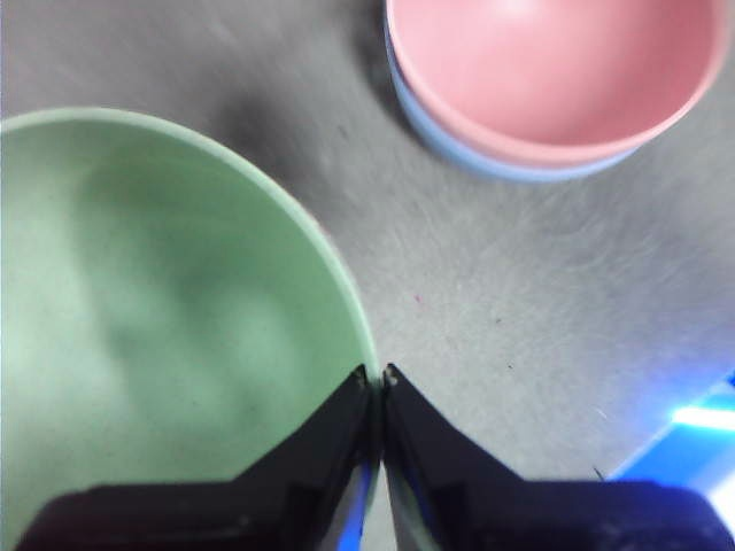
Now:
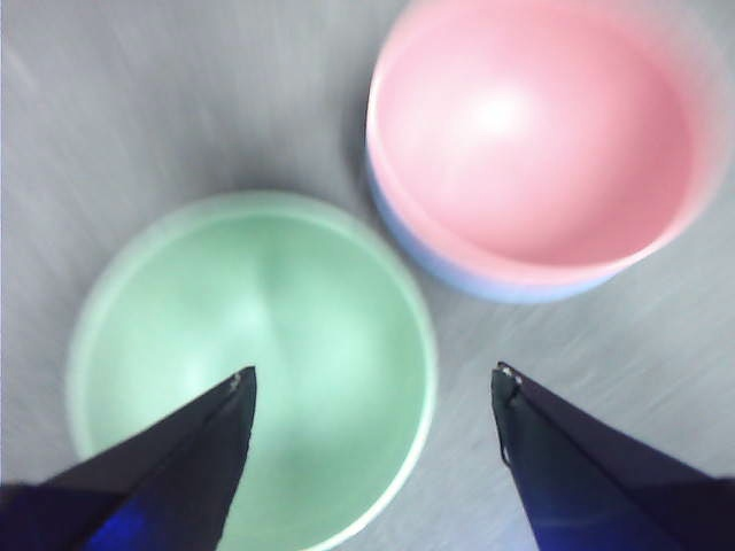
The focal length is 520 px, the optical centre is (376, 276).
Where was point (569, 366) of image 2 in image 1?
[587, 244]
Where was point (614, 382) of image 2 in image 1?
[631, 256]
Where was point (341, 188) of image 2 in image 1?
[357, 82]
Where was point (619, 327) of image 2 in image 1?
[636, 204]
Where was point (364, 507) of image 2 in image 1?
hidden
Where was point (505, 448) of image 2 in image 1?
on the gripper
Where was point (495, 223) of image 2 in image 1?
[513, 106]
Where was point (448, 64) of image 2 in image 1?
out of view
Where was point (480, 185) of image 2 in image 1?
[497, 68]
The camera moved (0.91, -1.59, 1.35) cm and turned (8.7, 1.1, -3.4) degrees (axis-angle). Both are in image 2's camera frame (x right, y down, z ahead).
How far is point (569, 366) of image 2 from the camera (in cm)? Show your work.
In image 1: (587, 244)
Lens distortion: small
Corrected for the turn = (587, 244) rotated by (-8.7, -1.1, 3.4) degrees = (575, 335)
Parallax in y = 335 - 366 = -31 px
Pixels from centre = 335 - 276 = 59 px
Depth = (focal length × move down - pixels from centre × move ahead) / parallax = (520 × (-1.59) - 59 × 1.35) / (-31) = (-826.8 - 79.65) / (-31) = -906.45 / (-31) = 29.2 cm
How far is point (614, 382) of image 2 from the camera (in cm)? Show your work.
In image 1: (631, 256)
Lens distortion: small
Corrected for the turn = (631, 256) rotated by (-8.7, -1.1, 3.4) degrees = (619, 350)
Parallax in y = 350 - 382 = -32 px
Pixels from centre = 350 - 276 = 74 px
Depth = (focal length × move down - pixels from centre × move ahead) / parallax = (520 × (-1.59) - 74 × 1.35) / (-32) = (-826.8 - 99.9) / (-32) = -926.7 / (-32) = 29.0 cm
